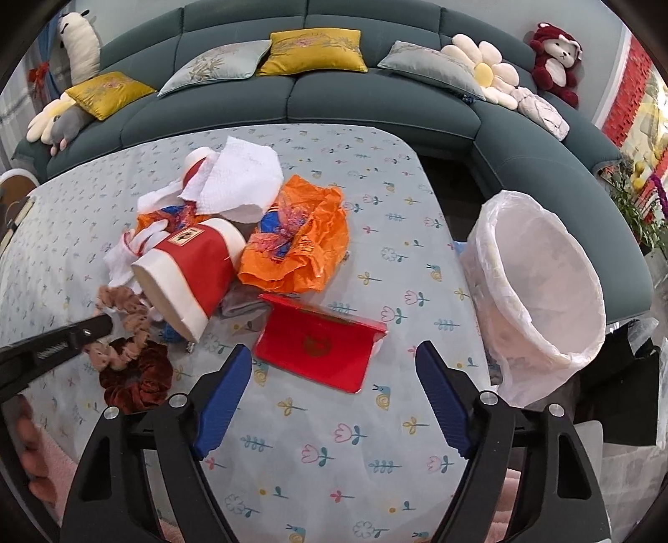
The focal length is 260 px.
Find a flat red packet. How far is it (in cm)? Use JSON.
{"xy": [317, 347], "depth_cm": 20.3}
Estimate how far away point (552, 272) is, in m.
0.328
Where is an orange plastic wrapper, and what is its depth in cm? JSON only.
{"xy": [309, 238], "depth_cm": 23.7}
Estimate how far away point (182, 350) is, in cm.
19.1
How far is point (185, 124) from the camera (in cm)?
66.9
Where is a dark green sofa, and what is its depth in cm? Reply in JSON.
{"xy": [292, 96], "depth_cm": 69.1}
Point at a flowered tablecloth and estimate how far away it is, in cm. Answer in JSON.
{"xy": [376, 418], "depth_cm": 17.7}
